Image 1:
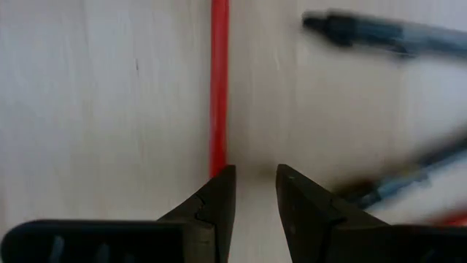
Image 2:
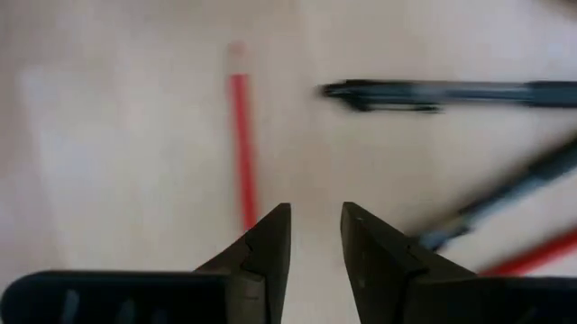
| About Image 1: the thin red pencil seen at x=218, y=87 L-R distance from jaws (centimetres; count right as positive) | -2 |
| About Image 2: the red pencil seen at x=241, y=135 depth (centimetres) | 14 |
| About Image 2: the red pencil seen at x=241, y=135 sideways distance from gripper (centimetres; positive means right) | -3 |
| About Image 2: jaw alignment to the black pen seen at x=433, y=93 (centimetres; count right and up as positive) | (+5, +4) |
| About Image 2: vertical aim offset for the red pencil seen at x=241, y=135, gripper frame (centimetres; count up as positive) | +2 |
